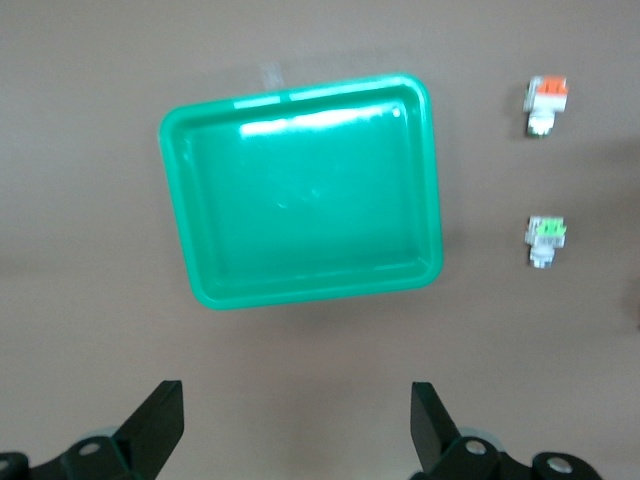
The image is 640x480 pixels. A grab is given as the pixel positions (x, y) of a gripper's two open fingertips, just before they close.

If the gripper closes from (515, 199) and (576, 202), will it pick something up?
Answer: No

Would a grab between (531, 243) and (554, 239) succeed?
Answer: No

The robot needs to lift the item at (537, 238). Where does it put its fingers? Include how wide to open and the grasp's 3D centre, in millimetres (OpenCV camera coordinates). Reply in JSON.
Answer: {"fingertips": [[509, 240], [572, 242]], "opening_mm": 82, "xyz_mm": [285, -4, 504]}

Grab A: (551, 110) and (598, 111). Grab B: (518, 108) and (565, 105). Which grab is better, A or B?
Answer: B

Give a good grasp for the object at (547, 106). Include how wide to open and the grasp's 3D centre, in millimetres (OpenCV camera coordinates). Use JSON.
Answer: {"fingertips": [[537, 70], [540, 142]], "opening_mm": 84, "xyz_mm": [262, -167, 467]}

